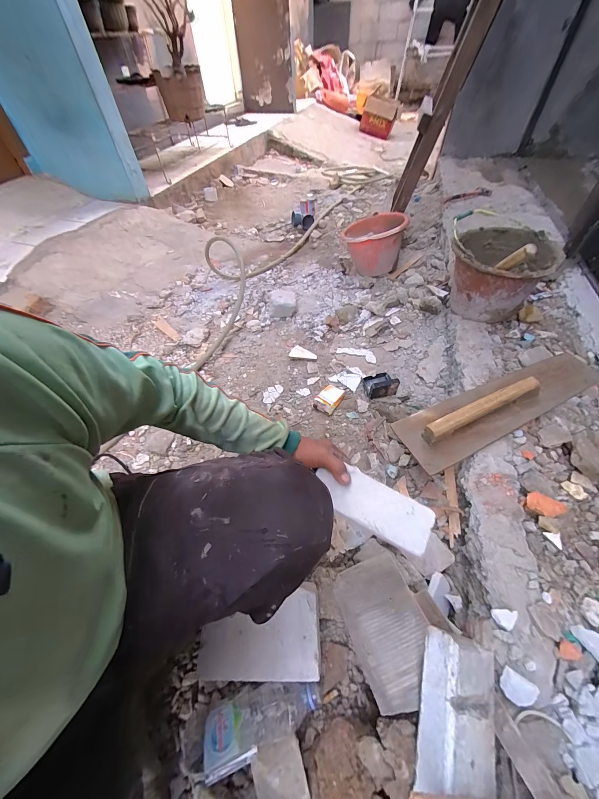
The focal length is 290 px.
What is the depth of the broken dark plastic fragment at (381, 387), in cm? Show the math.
Opposite edges: (363, 389), (399, 381)
Actual size: about 11.6 cm
Size in pixels = sqrt((399 - 363)^2 + (389 - 381)^2) = 37 px
Distance = focal length * actual size / size in pixels = 290 * 11.6 / 37 = 90.9 cm
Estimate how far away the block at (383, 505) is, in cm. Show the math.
Opposite edges: (316, 473), (430, 537)
Actual size: about 20.9 cm
Size in pixels = sqrt((430 - 316)^2 + (537 - 473)^2) = 131 px
Distance = focal length * actual size / size in pixels = 290 * 20.9 / 131 = 46.3 cm
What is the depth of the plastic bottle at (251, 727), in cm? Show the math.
Opposite edges: (181, 762), (317, 684)
Actual size: about 24.6 cm
Size in pixels = sqrt((317 - 181)^2 + (762 - 684)^2) = 157 px
Distance = focal length * actual size / size in pixels = 290 * 24.6 / 157 = 45.4 cm
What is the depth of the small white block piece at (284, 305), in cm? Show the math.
Opposite edges: (282, 288), (282, 318)
Actual size: about 12.6 cm
Size in pixels = 318 - 288 = 30 px
Distance = focal length * actual size / size in pixels = 290 * 12.6 / 30 = 121.8 cm
